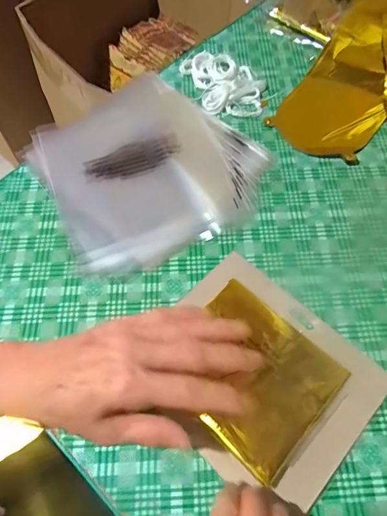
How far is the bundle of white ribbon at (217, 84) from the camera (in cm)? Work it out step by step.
Opposite edges: (181, 62), (260, 113)
Actual span: about 12.7 cm
Span in pixels = sqrt((260 - 181)^2 + (113 - 62)^2) = 94 px
Focal length: about 390 px
Depth = focal length * actual span / span in pixels = 390 * 12.7 / 94 = 52.7 cm
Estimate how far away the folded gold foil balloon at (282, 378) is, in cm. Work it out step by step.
Opposite edges: (206, 305), (328, 405)
Actual span: about 14.0 cm
Span in pixels = sqrt((328 - 206)^2 + (405 - 305)^2) = 158 px
Depth = focal length * actual span / span in pixels = 390 * 14.0 / 158 = 34.6 cm
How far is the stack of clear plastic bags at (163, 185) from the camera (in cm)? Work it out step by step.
Opposite edges: (73, 251), (266, 150)
Actual span: about 25.4 cm
Span in pixels = sqrt((266 - 73)^2 + (251 - 150)^2) = 218 px
Depth = focal length * actual span / span in pixels = 390 * 25.4 / 218 = 45.4 cm
